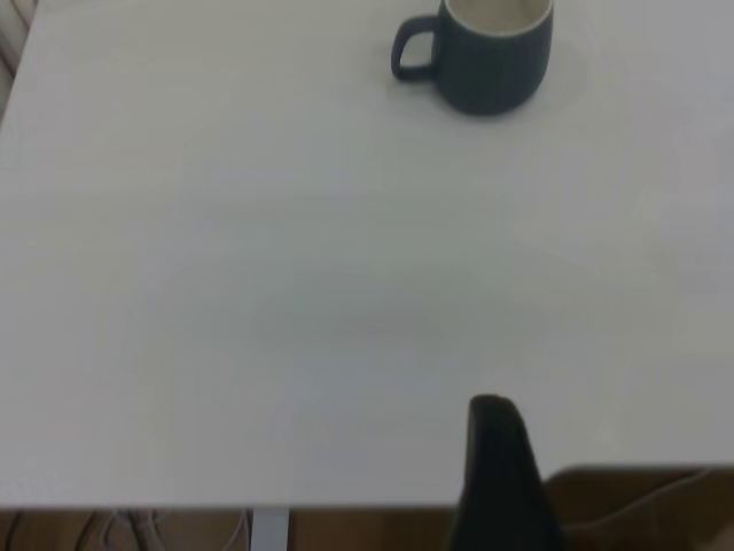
point (335, 87) or point (343, 332) farther away:
point (335, 87)
line length the grey cup at (486, 46) to point (715, 20):
248 millimetres
the grey cup at (486, 46) depth (from camera):
513 millimetres
point (68, 294) depth estimate:
526 millimetres
point (715, 20)-point (655, 238) closer to camera:
point (655, 238)
point (231, 57) z distance from camera:
618 millimetres
Euclidean point (655, 238)–point (335, 87):
287 millimetres
